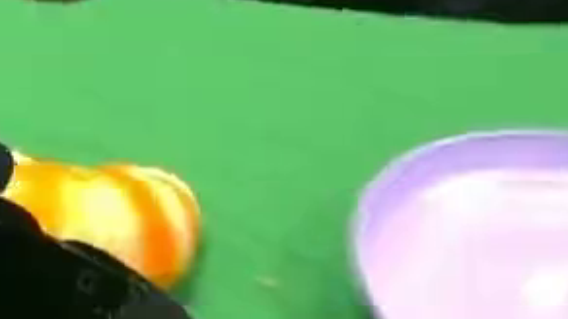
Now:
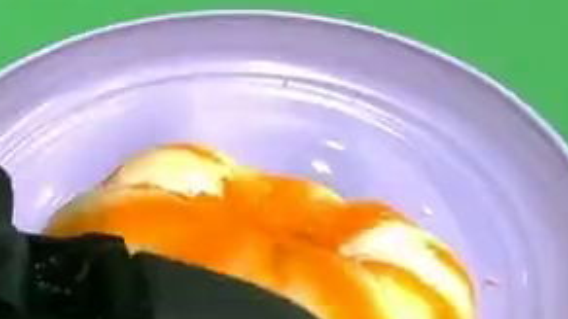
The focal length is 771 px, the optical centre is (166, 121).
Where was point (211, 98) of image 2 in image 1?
out of view
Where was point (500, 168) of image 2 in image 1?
out of view
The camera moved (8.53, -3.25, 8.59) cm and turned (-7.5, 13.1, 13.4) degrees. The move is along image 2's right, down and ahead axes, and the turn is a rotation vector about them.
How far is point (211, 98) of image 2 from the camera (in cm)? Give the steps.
In image 1: out of view, so can't triangulate
Depth by eye ≈ 27.9 cm
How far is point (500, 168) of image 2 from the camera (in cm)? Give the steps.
In image 1: out of view, so can't triangulate
Depth by eye ≈ 23.5 cm
